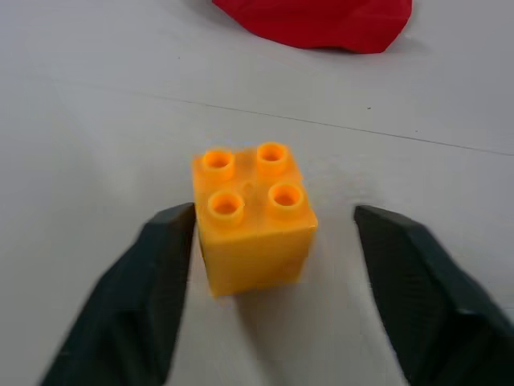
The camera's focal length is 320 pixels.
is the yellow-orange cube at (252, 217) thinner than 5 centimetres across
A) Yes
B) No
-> A) Yes
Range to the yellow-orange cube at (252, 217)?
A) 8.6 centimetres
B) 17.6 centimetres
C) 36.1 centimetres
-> A) 8.6 centimetres
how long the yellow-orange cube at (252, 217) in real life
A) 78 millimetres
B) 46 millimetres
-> B) 46 millimetres
